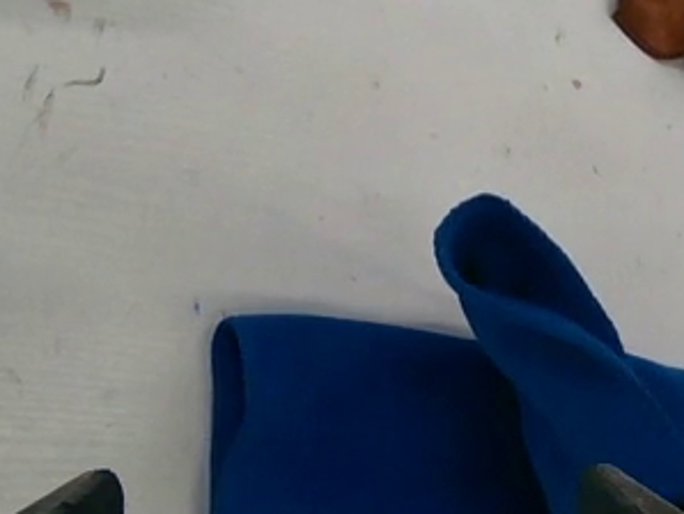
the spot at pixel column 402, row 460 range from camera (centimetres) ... 35
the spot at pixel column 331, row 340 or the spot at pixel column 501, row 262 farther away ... spot at pixel column 331, row 340
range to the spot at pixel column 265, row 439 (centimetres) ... 32
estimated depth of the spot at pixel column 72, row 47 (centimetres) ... 34
